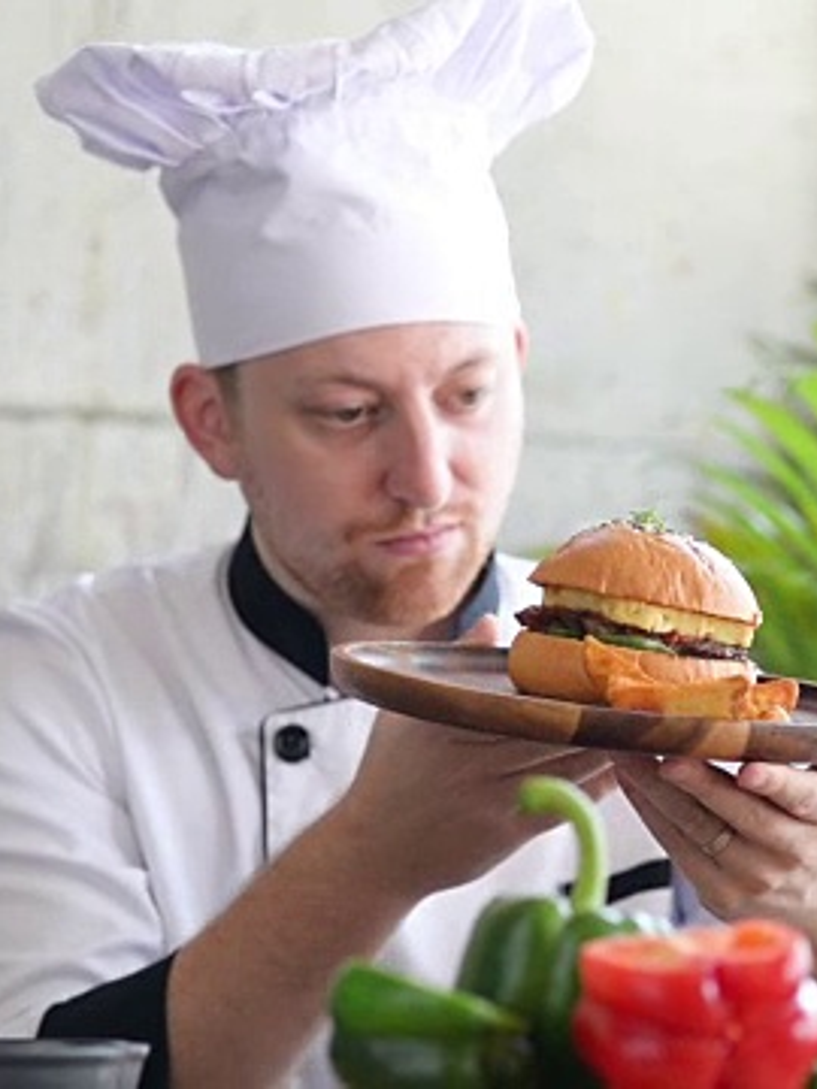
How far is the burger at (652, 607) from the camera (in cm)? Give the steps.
Opposite edges: (509, 648), (795, 688)
Physical span ≈ 22.5 cm
Apparent span = √((795 − 509)² + (688 − 648)²) = 289 px
Focal length ≈ 2890 px
Depth = focal length × physical span / apparent span = 2890 × 22.5 / 289 = 225.0 cm
